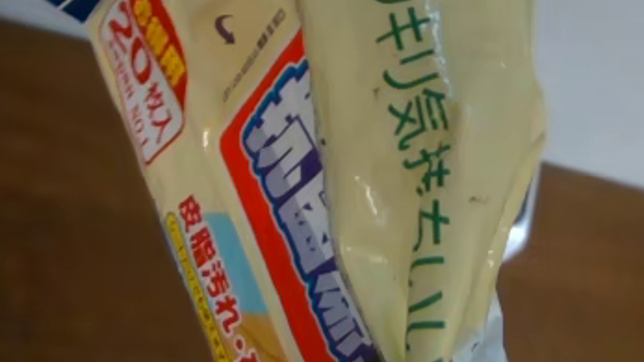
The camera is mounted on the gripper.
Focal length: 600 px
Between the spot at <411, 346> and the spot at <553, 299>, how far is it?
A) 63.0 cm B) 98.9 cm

A)

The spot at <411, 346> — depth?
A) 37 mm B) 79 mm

B)

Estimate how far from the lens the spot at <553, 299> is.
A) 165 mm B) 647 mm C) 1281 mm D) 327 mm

B)

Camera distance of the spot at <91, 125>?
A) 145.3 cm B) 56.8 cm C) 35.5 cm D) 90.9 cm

B)

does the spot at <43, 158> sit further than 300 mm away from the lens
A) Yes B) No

A)

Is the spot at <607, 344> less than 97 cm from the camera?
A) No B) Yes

B)

